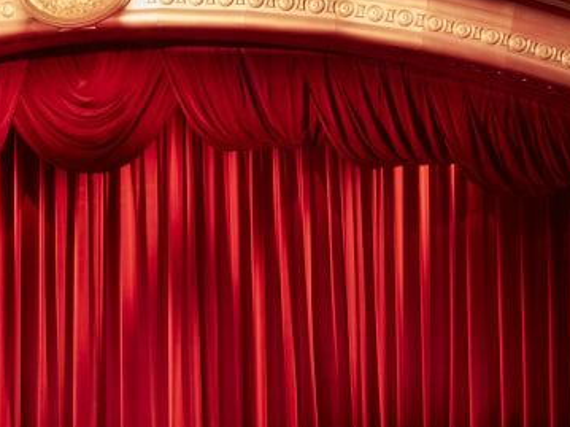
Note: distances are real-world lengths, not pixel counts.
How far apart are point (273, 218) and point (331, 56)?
5.88 feet

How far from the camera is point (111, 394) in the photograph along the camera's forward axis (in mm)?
10603

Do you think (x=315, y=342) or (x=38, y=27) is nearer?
(x=38, y=27)

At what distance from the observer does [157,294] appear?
1062 cm

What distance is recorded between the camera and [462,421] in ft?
33.2

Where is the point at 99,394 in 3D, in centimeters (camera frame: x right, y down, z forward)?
(-158, 155, 1062)

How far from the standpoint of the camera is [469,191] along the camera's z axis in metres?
10.2

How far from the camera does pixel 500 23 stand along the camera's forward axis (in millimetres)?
8484

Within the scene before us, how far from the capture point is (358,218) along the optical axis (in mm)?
10447

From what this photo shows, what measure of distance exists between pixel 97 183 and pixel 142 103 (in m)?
1.47

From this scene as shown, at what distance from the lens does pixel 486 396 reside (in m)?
10.1

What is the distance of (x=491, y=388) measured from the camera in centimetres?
1013

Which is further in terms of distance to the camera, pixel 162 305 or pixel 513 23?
pixel 162 305

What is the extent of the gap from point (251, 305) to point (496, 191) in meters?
2.35

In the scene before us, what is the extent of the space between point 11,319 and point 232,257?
2.01m

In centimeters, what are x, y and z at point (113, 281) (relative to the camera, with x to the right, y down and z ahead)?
(-147, 59, 1070)

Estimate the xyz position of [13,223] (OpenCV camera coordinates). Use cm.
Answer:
(-235, 8, 1072)

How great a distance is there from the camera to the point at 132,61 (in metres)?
9.51

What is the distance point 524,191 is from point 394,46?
5.06 feet

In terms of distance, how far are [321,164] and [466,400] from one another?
2.24 metres

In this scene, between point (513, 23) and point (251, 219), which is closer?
point (513, 23)
